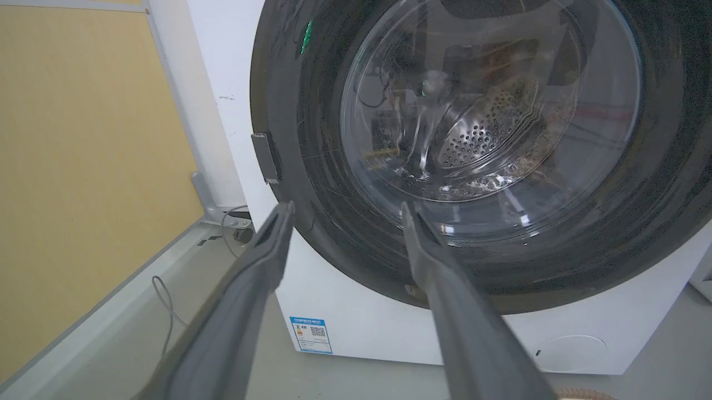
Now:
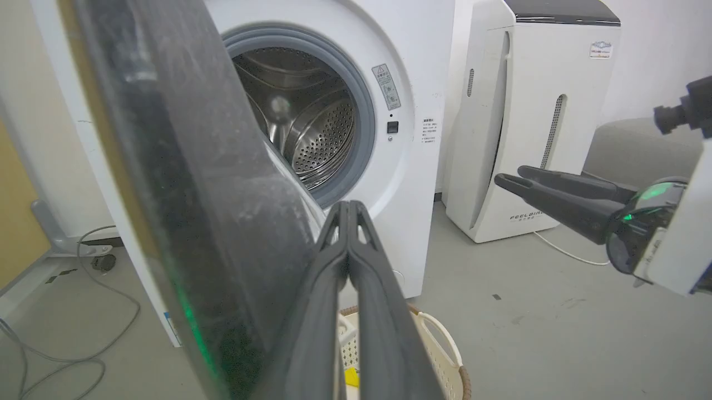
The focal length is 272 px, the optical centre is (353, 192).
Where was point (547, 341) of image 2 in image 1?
out of view
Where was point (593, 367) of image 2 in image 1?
out of view
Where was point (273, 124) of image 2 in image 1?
[424, 106]
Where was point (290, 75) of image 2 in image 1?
[456, 41]
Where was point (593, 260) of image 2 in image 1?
out of view
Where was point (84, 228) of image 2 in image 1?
[231, 200]
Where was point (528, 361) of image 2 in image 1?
out of view
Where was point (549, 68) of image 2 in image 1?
out of view
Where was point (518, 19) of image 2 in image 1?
out of view
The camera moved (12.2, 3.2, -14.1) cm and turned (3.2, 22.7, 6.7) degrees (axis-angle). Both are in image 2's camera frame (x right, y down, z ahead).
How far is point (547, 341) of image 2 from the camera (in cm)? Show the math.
Match in image 1: out of view, so can't triangulate
Estimated depth ≈ 61.0 cm
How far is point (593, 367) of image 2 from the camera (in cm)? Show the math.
Match in image 1: out of view, so can't triangulate
Estimated depth ≈ 54.9 cm
